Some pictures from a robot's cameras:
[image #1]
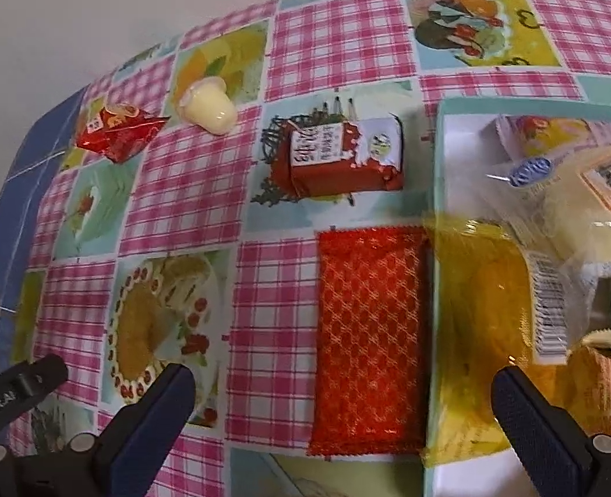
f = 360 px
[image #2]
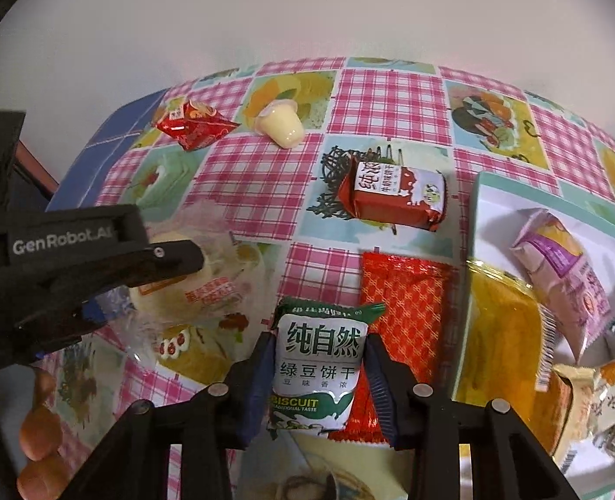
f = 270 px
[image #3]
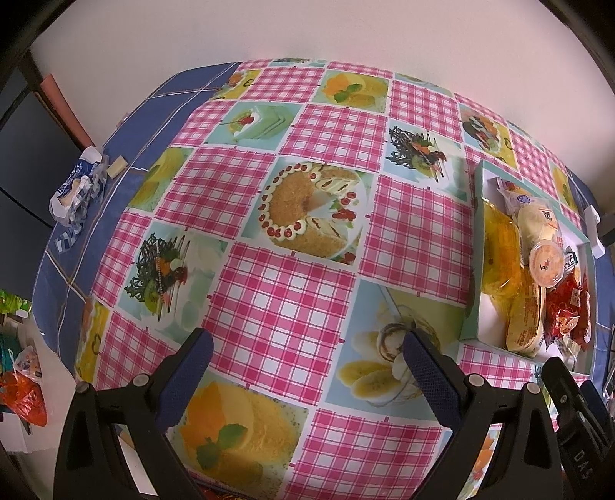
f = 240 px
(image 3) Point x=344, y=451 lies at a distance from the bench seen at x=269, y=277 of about 6.8 inches.
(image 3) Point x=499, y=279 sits 6.4 inches from the camera.
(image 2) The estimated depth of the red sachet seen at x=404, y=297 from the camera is 6.1 inches.
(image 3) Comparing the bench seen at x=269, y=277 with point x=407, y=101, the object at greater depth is point x=407, y=101.
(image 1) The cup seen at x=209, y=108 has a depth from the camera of 10.0 inches.
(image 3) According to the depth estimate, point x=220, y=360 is 7.4 inches from the camera.
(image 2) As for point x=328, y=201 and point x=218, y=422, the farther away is point x=328, y=201.
